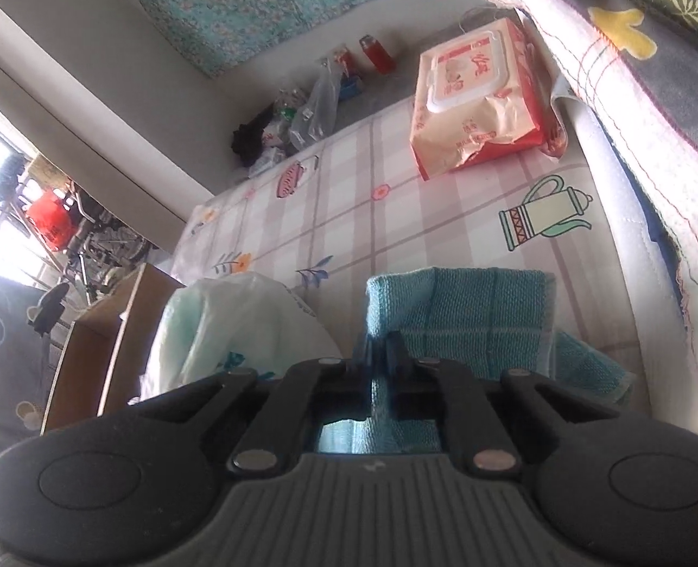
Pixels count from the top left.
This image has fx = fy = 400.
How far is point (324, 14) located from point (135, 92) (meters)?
0.881 m.

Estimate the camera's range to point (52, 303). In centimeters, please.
174.8 cm.

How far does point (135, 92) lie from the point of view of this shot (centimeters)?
142.0 cm.

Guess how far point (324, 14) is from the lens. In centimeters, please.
147.7 cm.

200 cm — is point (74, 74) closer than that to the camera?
Yes.

